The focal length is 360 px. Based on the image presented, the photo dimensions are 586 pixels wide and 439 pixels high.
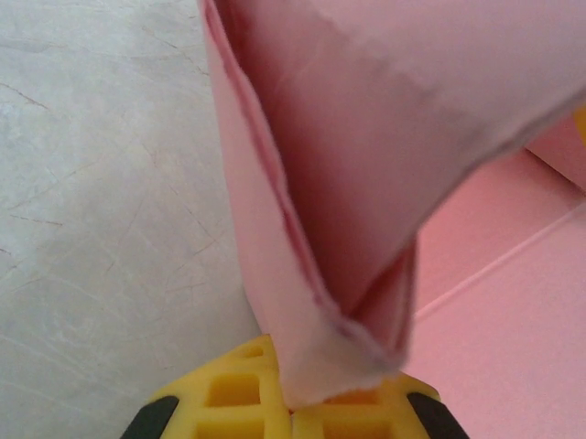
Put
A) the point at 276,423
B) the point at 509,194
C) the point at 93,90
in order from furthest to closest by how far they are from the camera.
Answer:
the point at 509,194 → the point at 93,90 → the point at 276,423

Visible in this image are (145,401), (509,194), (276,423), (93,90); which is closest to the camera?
(276,423)

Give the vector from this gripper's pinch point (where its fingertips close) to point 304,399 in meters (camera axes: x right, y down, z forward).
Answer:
(0.002, -0.005, -0.032)

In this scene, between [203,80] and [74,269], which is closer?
[74,269]

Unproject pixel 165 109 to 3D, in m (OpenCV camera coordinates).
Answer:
(-0.048, -0.044, 0.141)

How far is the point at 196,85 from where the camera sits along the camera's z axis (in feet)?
0.483

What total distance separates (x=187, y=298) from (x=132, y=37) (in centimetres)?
11.1

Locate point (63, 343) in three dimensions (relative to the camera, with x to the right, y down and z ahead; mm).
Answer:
(-70, 38, 111)

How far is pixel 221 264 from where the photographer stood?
0.420ft

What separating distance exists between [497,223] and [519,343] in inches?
1.94

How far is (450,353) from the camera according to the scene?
13.4 centimetres

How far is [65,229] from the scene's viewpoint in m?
0.121

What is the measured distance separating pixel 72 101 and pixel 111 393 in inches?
4.16

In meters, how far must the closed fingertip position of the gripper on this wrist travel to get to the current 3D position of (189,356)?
0.042

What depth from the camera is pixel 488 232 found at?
15.2 cm

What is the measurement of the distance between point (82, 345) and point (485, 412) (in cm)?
14.1

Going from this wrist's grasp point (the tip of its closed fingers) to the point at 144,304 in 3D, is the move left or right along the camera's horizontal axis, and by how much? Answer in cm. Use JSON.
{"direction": "left", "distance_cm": 4.9}

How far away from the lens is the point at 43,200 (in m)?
0.123

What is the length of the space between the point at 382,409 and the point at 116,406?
0.291ft

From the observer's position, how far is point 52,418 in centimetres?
10.5

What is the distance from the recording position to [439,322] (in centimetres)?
13.7

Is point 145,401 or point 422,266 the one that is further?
point 422,266

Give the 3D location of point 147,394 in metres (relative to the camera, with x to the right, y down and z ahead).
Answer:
(-0.044, 0.055, 0.112)

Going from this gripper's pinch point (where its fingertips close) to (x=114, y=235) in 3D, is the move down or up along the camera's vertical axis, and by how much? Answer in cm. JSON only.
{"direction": "up", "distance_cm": 3.0}

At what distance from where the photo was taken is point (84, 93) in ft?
0.449

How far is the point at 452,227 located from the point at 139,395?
13.2 centimetres

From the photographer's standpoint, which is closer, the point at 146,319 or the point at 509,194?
the point at 146,319
